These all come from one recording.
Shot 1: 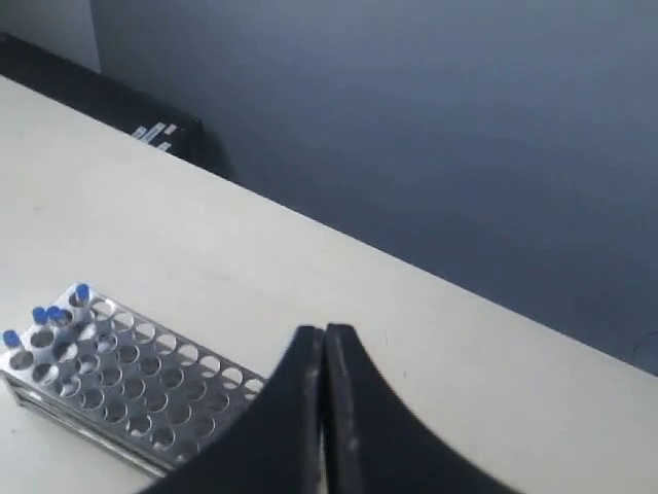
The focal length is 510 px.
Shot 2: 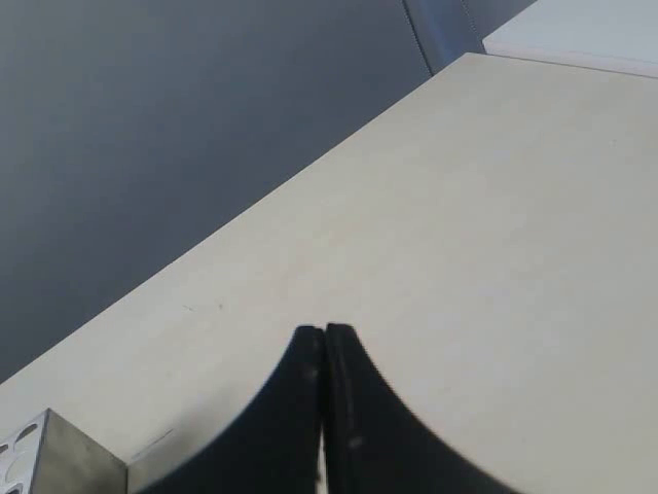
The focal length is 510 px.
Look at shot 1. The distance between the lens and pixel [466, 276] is 115 cm.
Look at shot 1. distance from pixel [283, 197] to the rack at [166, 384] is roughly 77 cm
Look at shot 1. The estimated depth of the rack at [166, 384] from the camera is 50 cm.
